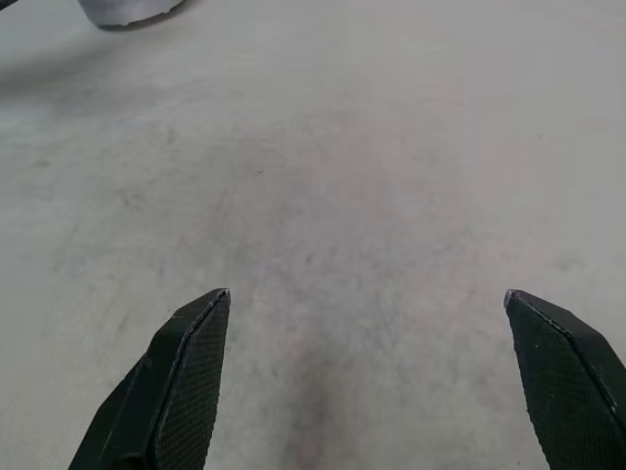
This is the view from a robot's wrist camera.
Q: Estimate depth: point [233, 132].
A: 23 cm
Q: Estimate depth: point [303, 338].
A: 14 cm
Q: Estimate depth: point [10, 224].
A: 20 cm
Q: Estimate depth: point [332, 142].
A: 21 cm
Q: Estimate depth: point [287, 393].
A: 13 cm
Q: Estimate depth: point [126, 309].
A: 16 cm
